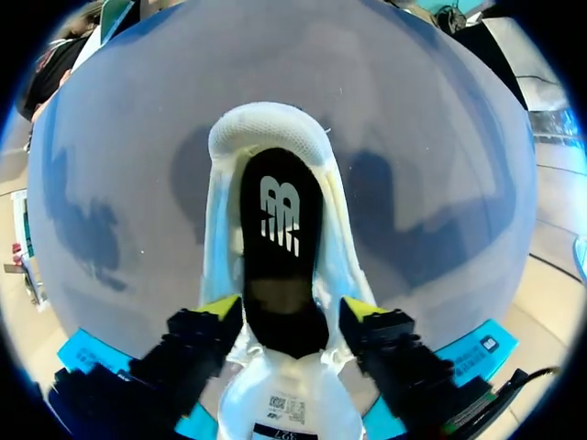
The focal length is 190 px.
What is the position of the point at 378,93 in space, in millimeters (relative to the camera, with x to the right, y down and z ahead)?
(93, -142, 159)

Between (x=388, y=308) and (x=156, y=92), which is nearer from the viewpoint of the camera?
(x=156, y=92)

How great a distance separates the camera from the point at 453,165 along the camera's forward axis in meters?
0.178

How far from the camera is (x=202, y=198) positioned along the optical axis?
0.567ft

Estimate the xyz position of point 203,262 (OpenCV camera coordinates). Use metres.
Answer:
(-0.093, 0.040, 0.186)

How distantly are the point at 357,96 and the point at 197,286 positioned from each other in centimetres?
26.6

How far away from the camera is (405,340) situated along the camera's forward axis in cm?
6.1

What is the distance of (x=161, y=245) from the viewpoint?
180mm

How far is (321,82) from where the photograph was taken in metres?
0.155

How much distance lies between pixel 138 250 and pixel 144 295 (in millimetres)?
66

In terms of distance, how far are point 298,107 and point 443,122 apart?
0.190 metres

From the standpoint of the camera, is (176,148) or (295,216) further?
(176,148)

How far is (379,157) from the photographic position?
0.173 m

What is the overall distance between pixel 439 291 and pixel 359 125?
0.841ft

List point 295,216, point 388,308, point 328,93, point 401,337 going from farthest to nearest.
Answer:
1. point 388,308
2. point 328,93
3. point 295,216
4. point 401,337

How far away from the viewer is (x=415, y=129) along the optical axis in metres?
0.168

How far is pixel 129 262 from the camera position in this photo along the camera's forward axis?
7.15 inches
